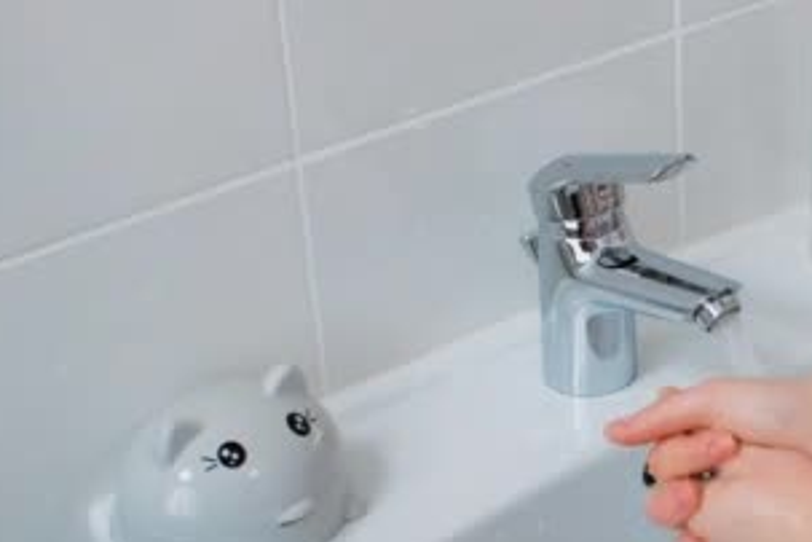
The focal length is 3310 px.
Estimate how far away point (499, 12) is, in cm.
175.4
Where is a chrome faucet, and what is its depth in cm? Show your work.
Pixel: (606, 272)
Endpoints: (596, 156), (617, 390)
Span in the image = sqrt((617 - 596)^2 + (390 - 156)^2) = 235 px
Physical span: about 12.4 cm
Distance from the camera = focal length * physical span / span in the image = 3310 * 12.4 / 235 = 174.7 cm
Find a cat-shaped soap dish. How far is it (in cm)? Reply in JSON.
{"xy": [231, 484], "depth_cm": 164.2}
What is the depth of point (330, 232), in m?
1.74
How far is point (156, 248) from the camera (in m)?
1.66
